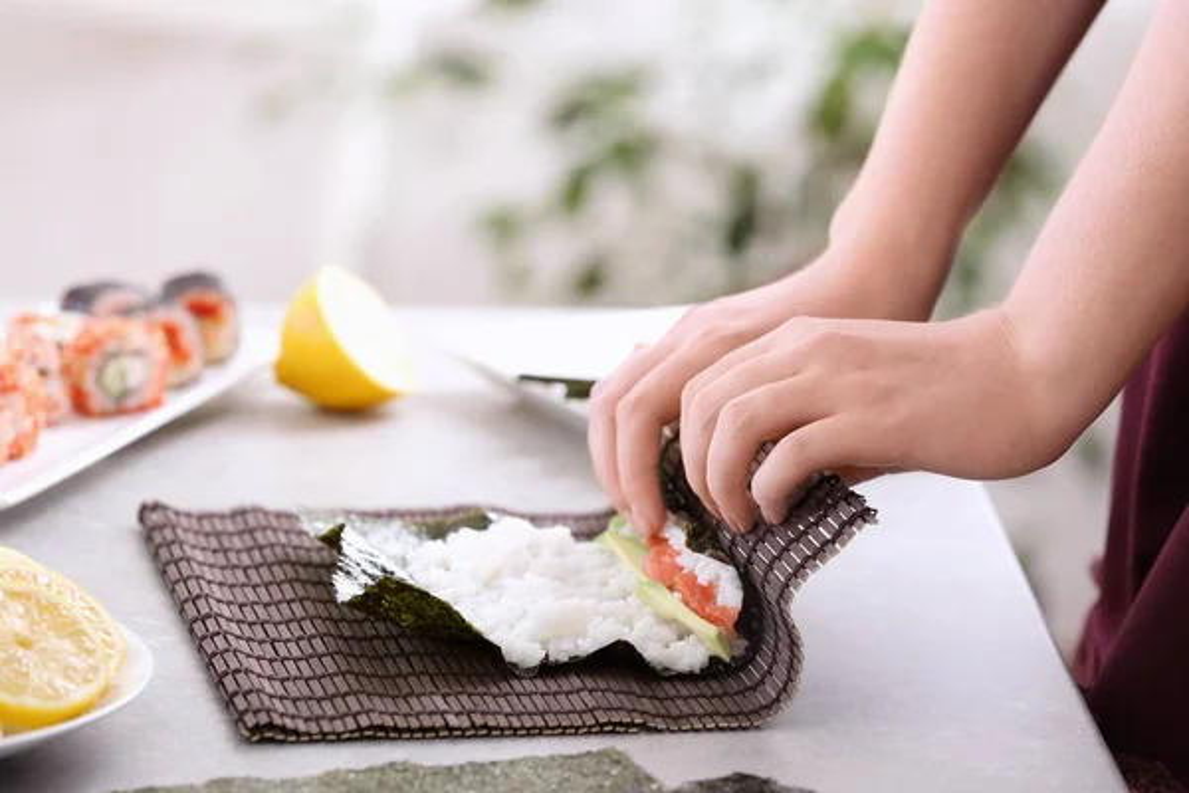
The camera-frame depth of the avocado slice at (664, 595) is 86.3 cm.
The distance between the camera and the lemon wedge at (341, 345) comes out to 118.6 cm.
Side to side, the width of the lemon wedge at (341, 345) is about 6.2 cm.
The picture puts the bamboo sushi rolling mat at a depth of 82.4 cm.
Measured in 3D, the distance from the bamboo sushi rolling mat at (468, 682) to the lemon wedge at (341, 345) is 38.9 cm.
